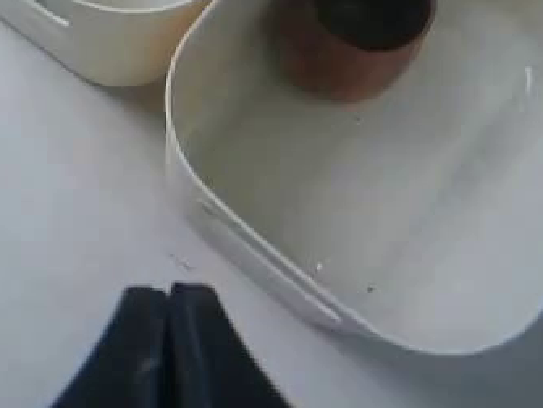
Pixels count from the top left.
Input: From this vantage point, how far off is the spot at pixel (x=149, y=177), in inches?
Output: Roughly 17.9 in.
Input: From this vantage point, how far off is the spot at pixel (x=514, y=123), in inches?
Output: Roughly 18.9 in.
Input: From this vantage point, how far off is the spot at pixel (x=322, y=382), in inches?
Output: Roughly 17.8 in.
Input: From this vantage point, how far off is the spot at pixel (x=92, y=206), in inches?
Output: Roughly 17.5 in.
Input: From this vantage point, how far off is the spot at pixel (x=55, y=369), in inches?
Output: Roughly 16.8 in.
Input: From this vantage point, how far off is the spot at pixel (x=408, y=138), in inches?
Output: Roughly 18.8 in.
